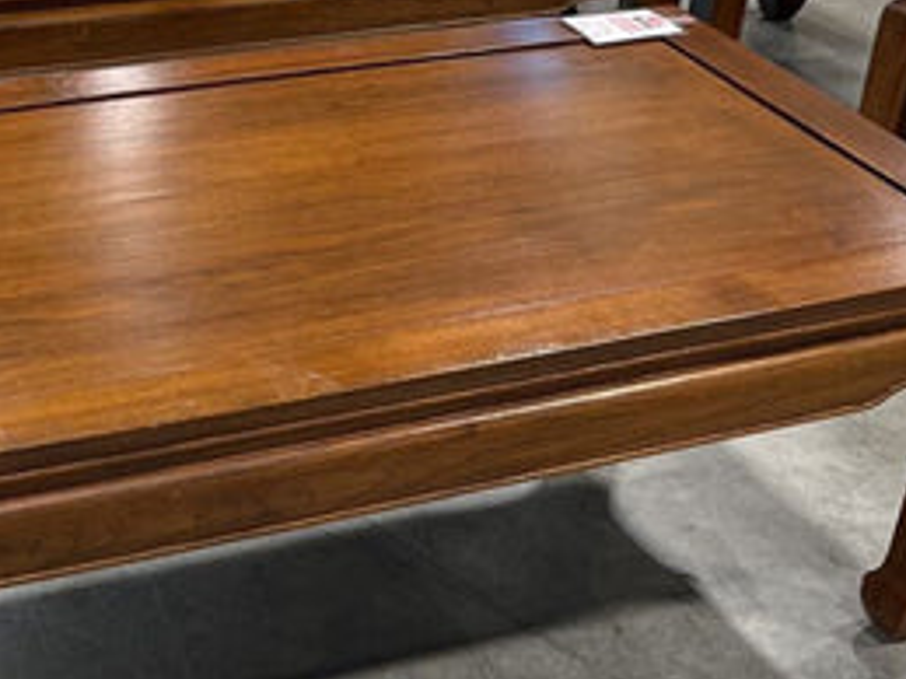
Question: Range to the table apron at 264,488? (in centimetres) Tell me briefly.
Answer: About 219 centimeters.

Question: Taking depth into account, what's the distance between the white price tag at 620,26 and the spot at 19,554? (in centimetres) Tell me briefly.
Answer: Best guess: 100 centimeters.

Question: I need to know which is nearer the camera, the white price tag at 620,26 or the spot at 634,421. Tell me briefly.
Answer: That's the spot at 634,421.

Question: What distance separates the table apron at 264,488 from the spot at 169,264? (in centimetres) Tell me briefly.
Answer: Roughly 25 centimeters in a straight line.

Question: does the spot at 446,456 exceed 400 centimeters in distance from the camera
Write 1 for yes and 0 for no.
Answer: 0

Question: distance from the spot at 446,456 to the spot at 634,421? (in centimetres) Tell me briefly.
Answer: Roughly 17 centimeters in a straight line.

Question: What distance separates the spot at 169,264 from the camera? (in centimetres) Tell me briefly.
Answer: I'd say 231 centimeters.

